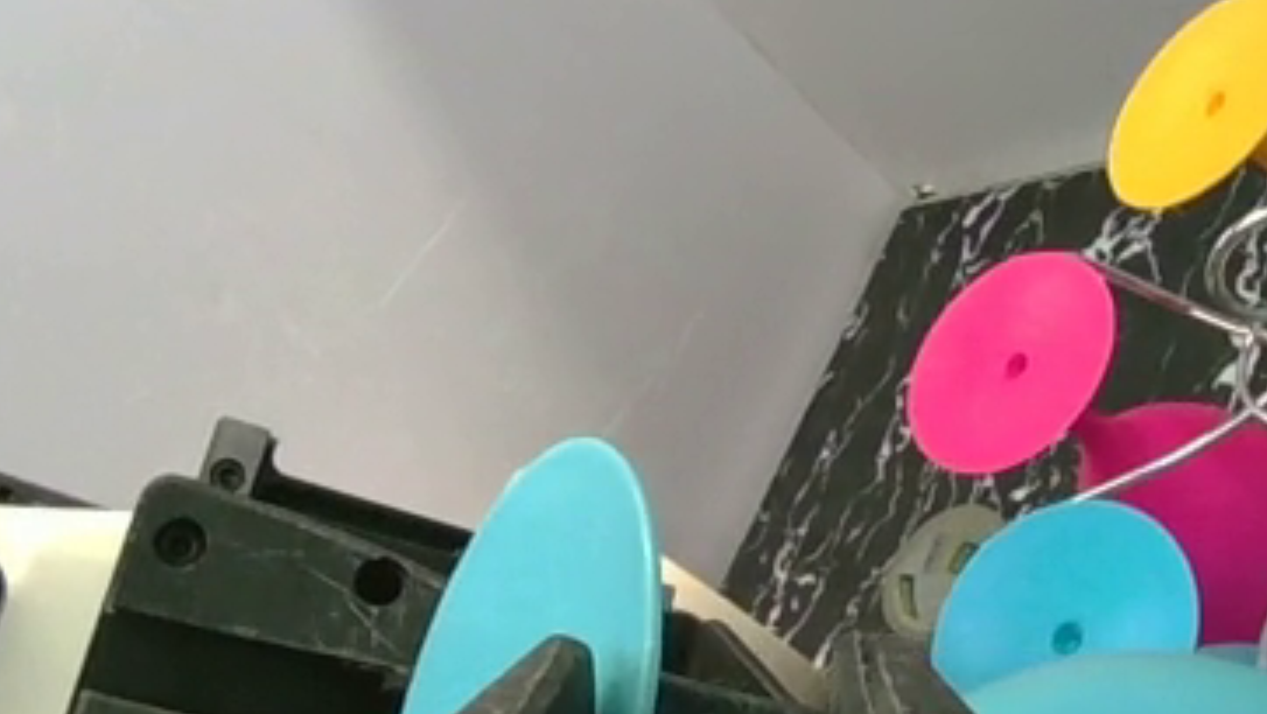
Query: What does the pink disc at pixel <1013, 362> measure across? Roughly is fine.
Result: around 74 millimeters
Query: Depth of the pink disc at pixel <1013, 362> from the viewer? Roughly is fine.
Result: around 423 millimeters
